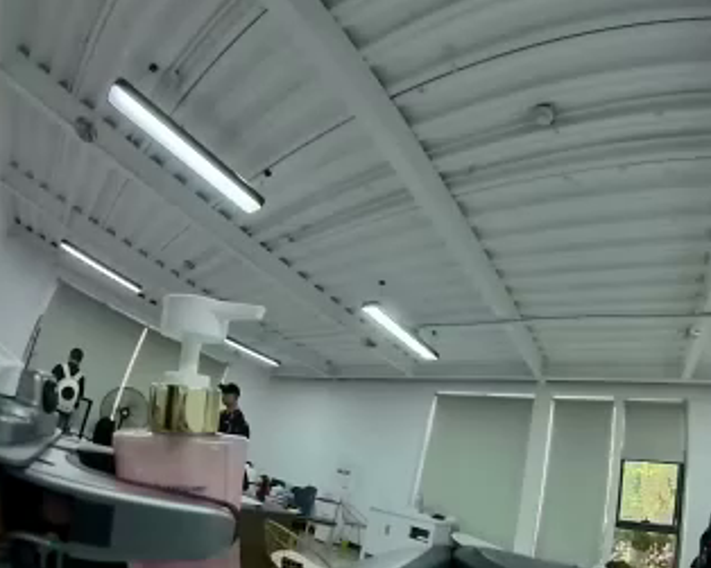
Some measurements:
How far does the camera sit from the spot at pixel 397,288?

I'd estimate 329.3 centimetres.

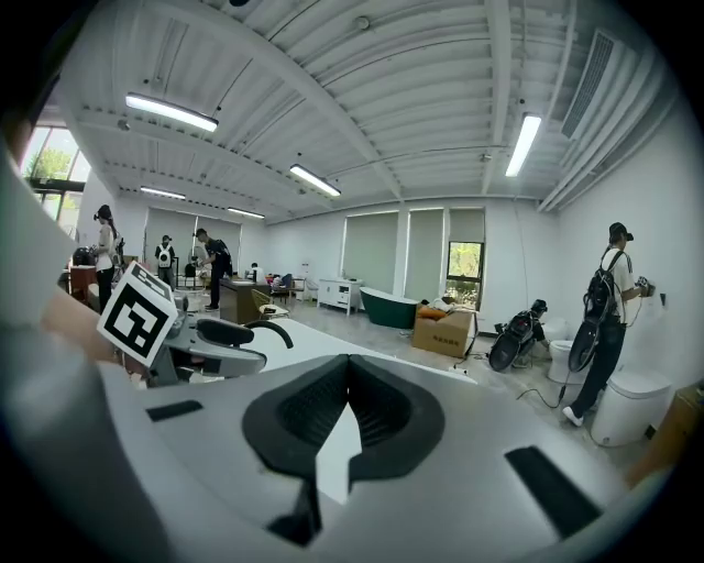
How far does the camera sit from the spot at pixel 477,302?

I'd estimate 283.0 centimetres.

